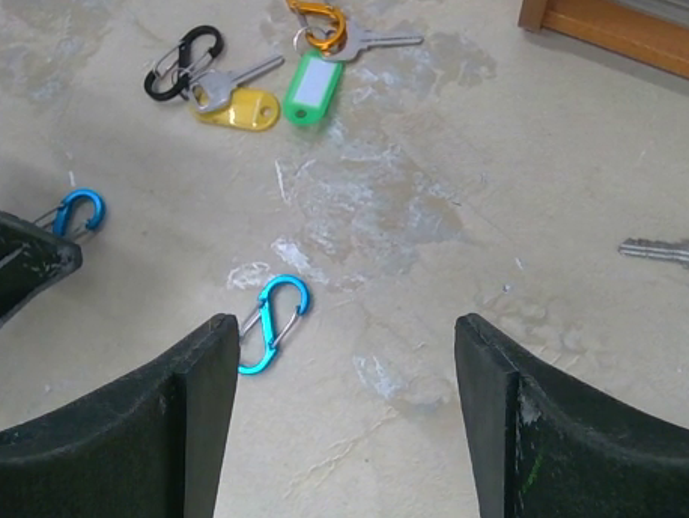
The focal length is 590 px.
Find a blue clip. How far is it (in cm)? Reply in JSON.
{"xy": [265, 309], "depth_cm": 28.1}
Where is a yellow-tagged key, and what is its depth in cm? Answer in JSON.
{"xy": [254, 109], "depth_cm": 30.6}
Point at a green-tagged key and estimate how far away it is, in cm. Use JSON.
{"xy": [315, 82], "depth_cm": 29.9}
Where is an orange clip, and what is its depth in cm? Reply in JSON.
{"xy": [304, 8], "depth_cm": 31.0}
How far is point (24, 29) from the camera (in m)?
0.338
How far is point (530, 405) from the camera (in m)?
0.088
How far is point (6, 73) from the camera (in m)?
0.333
